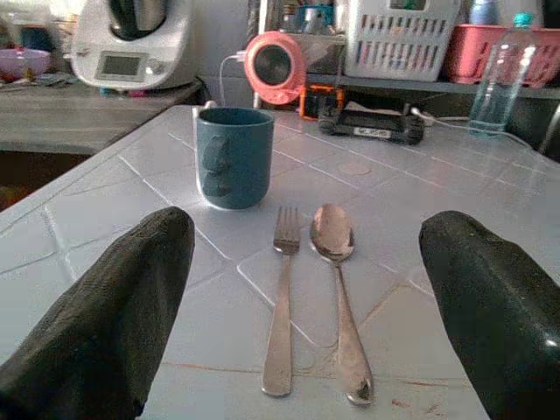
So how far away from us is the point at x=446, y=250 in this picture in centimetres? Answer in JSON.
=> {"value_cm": 8.7}
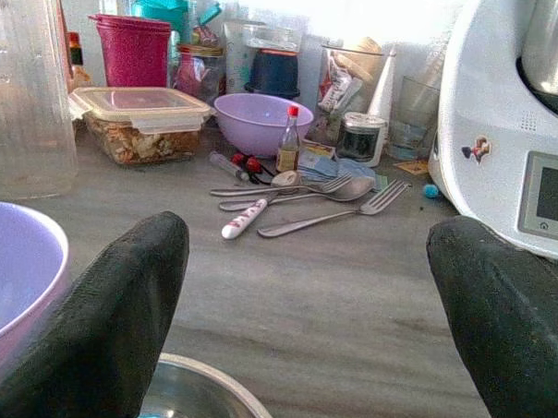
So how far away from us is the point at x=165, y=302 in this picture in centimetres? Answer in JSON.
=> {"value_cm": 8.2}
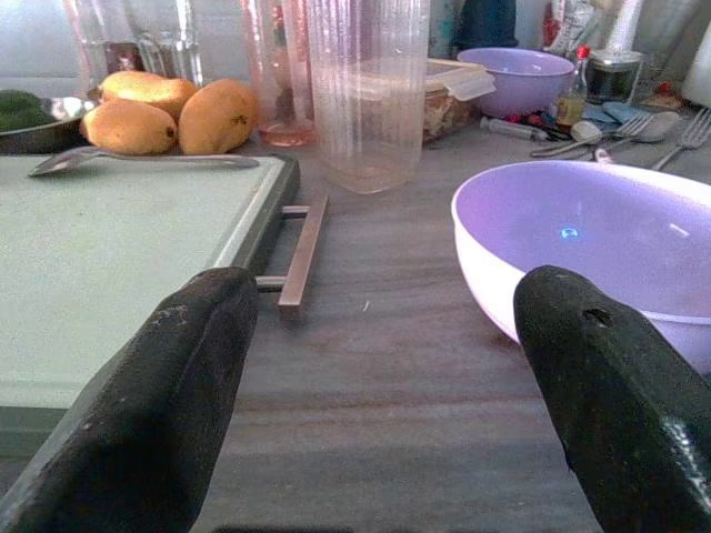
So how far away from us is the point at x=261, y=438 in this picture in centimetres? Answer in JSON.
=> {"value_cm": 17.4}
